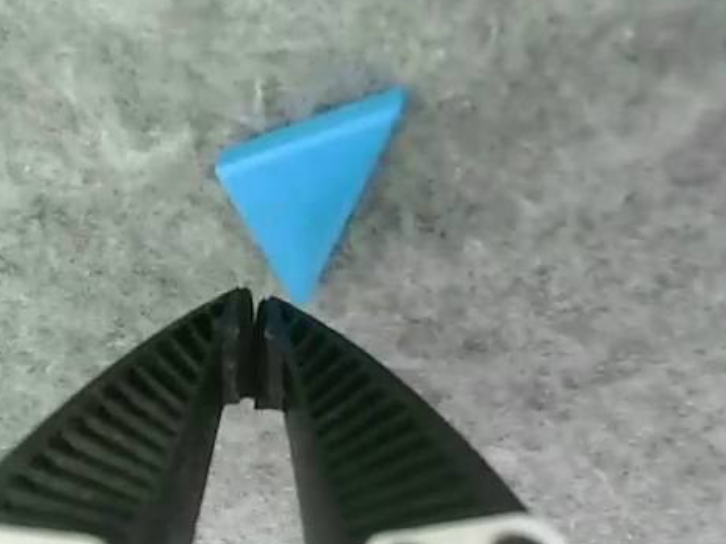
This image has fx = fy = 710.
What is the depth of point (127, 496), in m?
0.082
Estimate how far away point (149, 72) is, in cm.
12.8
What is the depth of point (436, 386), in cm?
15.9
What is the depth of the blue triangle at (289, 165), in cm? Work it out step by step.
Actual size ≈ 2.3 cm
Edge pixels: (241, 141), (357, 200)
Size in pixels = √((357 − 241)² + (200 − 141)²) = 130 px
Distance = focal length × actual size / size in pixels = 710 × 2.3 / 130 = 12.6 cm
